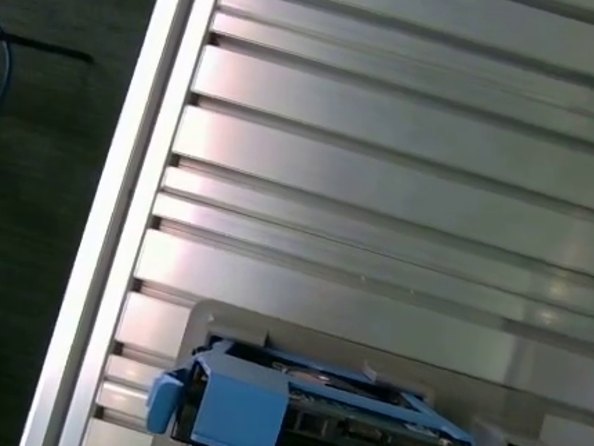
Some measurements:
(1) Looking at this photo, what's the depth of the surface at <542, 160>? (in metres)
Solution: 0.339m
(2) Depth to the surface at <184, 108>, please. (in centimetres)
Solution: 34.1cm
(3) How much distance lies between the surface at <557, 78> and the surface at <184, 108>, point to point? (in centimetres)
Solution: 23.0cm
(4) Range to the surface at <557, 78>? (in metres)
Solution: 0.345m
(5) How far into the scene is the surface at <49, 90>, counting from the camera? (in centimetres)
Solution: 118.0cm
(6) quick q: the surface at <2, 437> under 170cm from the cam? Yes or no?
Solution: Yes
